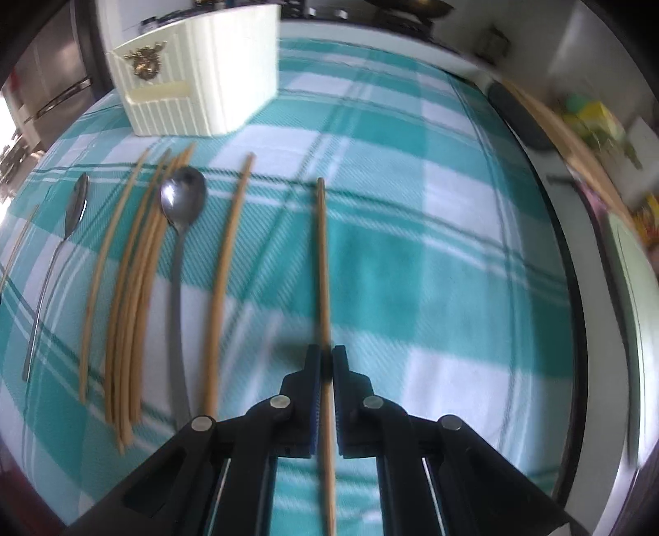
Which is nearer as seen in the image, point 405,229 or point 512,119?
point 405,229

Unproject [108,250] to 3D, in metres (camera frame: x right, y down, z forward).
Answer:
(-0.167, -0.026, 0.141)

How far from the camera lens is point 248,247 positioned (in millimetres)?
152

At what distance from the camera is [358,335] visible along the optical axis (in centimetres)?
13.5

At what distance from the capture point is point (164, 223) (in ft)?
0.49

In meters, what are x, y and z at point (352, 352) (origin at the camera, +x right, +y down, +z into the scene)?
(0.015, 0.036, 0.131)

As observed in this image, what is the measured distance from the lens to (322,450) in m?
0.11

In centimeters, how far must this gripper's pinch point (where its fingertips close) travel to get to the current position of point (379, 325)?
3.4

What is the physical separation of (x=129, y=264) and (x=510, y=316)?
27.4 centimetres

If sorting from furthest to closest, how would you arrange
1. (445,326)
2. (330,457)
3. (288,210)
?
(288,210) > (445,326) > (330,457)

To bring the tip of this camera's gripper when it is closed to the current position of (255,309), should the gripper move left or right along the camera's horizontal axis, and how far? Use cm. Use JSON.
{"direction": "left", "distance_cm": 3.9}

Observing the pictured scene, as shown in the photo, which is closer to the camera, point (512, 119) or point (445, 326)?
point (445, 326)

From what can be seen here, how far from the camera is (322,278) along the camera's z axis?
5.73 inches

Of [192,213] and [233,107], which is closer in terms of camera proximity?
[192,213]

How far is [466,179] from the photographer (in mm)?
203

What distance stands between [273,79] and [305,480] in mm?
354

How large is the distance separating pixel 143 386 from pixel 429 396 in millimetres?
163

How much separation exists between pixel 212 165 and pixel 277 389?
0.18 metres

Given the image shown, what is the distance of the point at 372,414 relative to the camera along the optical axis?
66 mm

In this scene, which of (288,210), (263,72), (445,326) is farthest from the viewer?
(263,72)

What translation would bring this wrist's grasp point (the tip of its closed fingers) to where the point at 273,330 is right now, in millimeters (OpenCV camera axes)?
(-29, -12, 3)

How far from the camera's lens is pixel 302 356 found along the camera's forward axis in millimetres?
129

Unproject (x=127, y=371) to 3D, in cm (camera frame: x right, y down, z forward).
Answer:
(-11.6, 5.1, 10.8)

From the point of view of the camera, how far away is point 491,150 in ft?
0.79

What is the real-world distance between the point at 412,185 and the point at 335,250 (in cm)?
9.5

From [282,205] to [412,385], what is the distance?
0.14m

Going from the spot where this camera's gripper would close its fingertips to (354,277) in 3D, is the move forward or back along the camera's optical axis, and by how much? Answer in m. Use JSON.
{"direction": "forward", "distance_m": 0.020}
